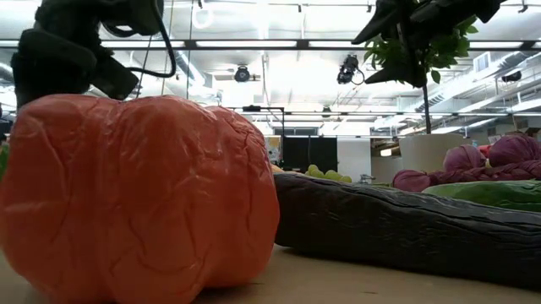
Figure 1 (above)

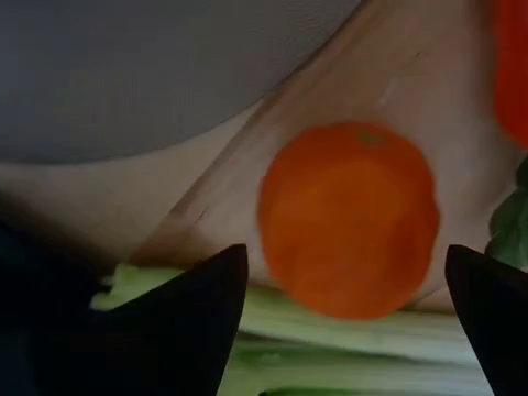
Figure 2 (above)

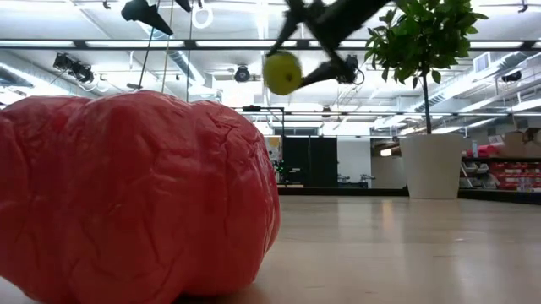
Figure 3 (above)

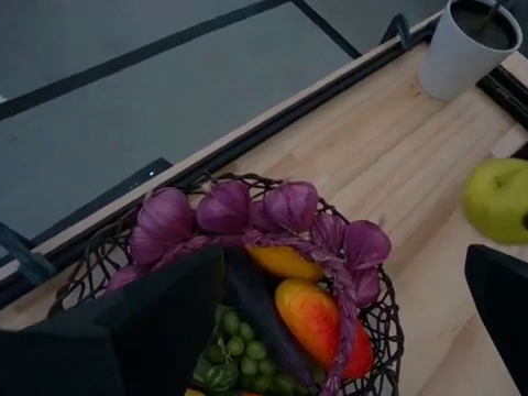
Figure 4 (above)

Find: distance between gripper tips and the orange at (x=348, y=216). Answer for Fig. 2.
About 0.6 inches
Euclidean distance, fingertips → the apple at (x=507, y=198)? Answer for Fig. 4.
About 9.1 inches
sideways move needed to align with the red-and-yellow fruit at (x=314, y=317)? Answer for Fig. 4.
Left: 0.6 inches
